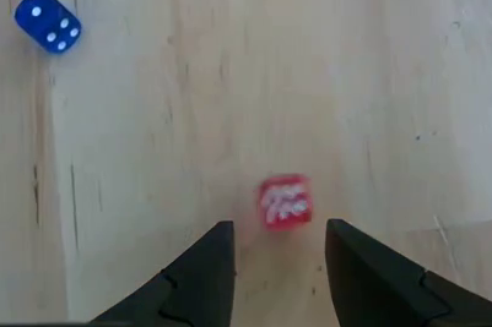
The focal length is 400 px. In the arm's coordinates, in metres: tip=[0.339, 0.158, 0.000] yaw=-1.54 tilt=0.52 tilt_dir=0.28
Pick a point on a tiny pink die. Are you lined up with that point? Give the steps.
Tiny pink die: at (282, 202)
Going straight down, the gripper lands at: (292, 244)
Offset right in the image ≈ -0.003 m
Offset up in the image ≈ 0.013 m
Image right, in the arm's axes = (cos(yaw), sin(yaw)) = (cos(-1.54), sin(-1.54)) = (0.031, -1.000)
Image up, in the arm's axes = (-sin(yaw), cos(yaw)) = (1.000, 0.031)
Move = offset right · image right + offset up · image up = -0.003 · (0.031, -1.000) + 0.013 · (1.000, 0.031) = (0.013, 0.003) m
Target = tip + move = (0.339, 0.158) + (0.013, 0.003) = (0.352, 0.161) m
Length of the move = √(0.013² + 0.003²) = 0.013 m
Lined up (within 0.02 m)? 0.013 < 0.02, so yes
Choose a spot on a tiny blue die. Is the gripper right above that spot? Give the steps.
Tiny blue die: at (48, 21)
Going straight down, the gripper lands at: (292, 244)
Offset right in the image ≈ -0.073 m
Offset up in the image ≈ 0.068 m
Image right, in the arm's axes = (cos(yaw), sin(yaw)) = (cos(-1.54), sin(-1.54)) = (0.031, -1.000)
Image up, in the arm's axes = (-sin(yaw), cos(yaw)) = (1.000, 0.031)
Move = offset right · image right + offset up · image up = -0.073 · (0.031, -1.000) + 0.068 · (1.000, 0.031) = (0.066, 0.075) m
Target = tip + move = (0.339, 0.158) + (0.066, 0.075) = (0.405, 0.233) m
Length of the move = √(0.066² + 0.075²) = 0.100 m
Lined up (within 0.02 m)? 0.100 ≥ 0.02, so no
